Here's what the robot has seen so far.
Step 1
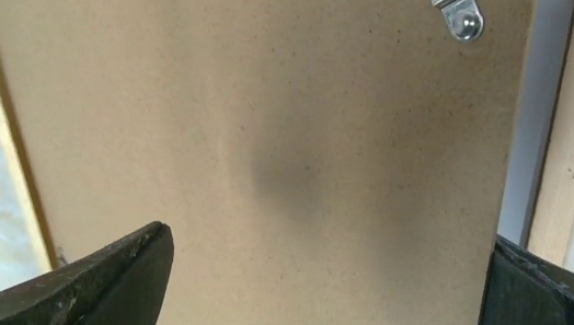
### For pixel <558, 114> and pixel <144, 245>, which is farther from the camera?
Pixel <558, 114>.

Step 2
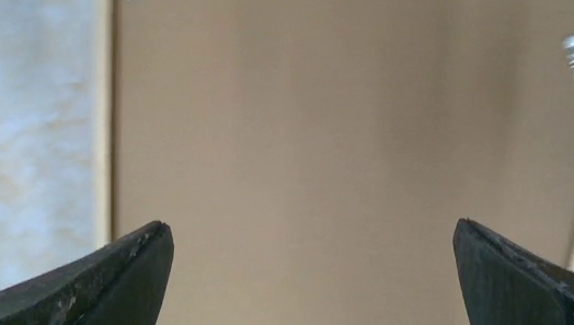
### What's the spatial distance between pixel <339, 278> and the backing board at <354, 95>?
0.119 m.

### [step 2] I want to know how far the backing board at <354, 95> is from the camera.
0.282 m.

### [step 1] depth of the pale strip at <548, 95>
0.177 m.

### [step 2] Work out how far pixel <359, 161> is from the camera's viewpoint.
0.288 m.

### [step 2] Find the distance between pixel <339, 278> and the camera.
0.309 m.

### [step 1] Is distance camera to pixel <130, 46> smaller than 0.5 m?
Yes.

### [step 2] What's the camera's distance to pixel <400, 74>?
0.268 m.

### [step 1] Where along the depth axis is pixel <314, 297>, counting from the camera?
0.174 m.

